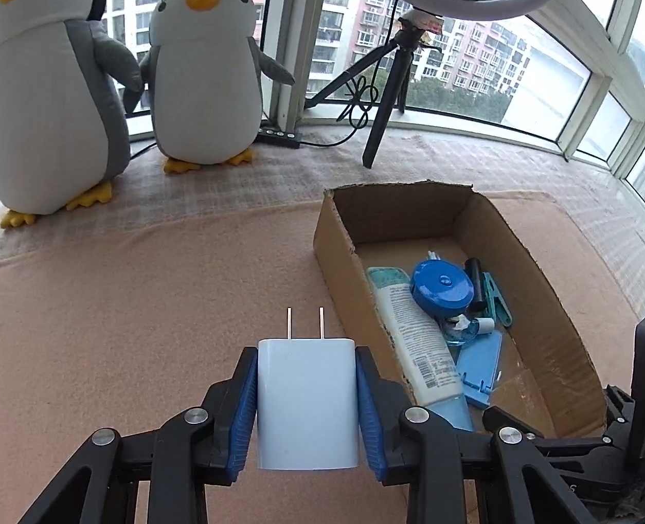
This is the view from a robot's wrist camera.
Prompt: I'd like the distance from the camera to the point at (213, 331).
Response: I'd estimate 8.1 inches.

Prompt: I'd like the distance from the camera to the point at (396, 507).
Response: I'd estimate 5.9 inches.

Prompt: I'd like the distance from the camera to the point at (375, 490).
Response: I'd estimate 6.1 inches.

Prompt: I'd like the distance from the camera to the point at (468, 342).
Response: I'd estimate 9.0 inches.

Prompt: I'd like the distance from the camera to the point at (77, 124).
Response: I'd estimate 8.1 inches.

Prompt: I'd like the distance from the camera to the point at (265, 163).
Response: I'd estimate 13.6 inches.

